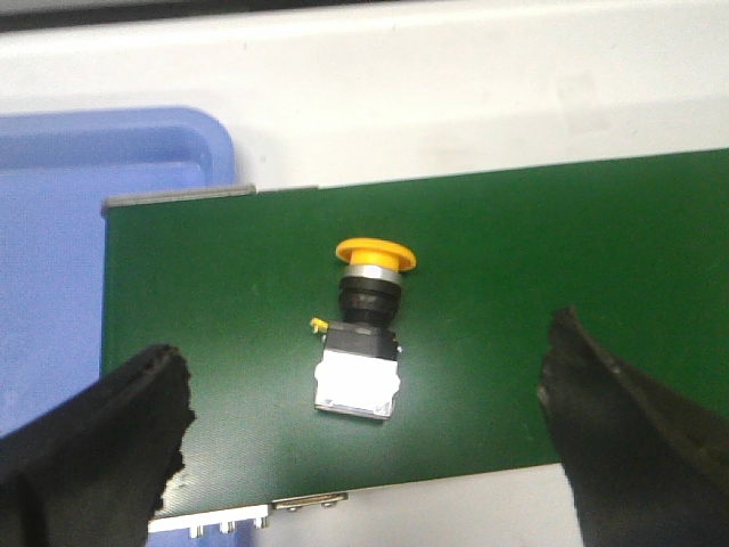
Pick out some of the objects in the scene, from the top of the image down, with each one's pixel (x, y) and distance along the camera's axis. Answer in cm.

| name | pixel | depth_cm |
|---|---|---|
| blue plastic tray | [57, 171] | 35.9 |
| dark green board | [640, 246] | 28.9 |
| yellow emergency stop button | [396, 256] | 26.6 |

